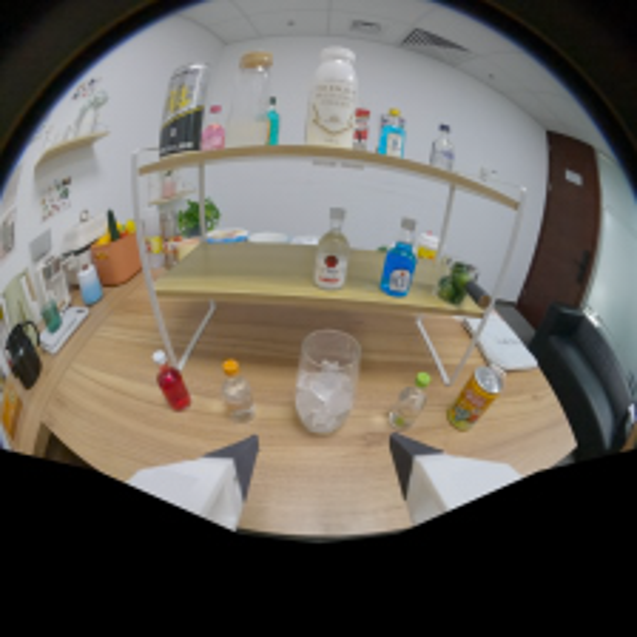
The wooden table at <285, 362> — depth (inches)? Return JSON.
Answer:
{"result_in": 16.5}
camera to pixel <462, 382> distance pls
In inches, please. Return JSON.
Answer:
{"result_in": 15.7}
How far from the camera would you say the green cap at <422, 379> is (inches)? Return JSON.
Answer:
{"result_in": 10.8}
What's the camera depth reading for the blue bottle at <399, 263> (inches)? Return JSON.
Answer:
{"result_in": 11.1}
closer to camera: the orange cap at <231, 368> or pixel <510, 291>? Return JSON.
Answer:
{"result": "orange cap at <231, 368>"}
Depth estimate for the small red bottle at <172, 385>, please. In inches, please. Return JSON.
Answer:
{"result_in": 11.0}
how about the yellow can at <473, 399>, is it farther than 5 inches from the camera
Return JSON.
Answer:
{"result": true}
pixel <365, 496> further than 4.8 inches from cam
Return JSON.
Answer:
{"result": true}
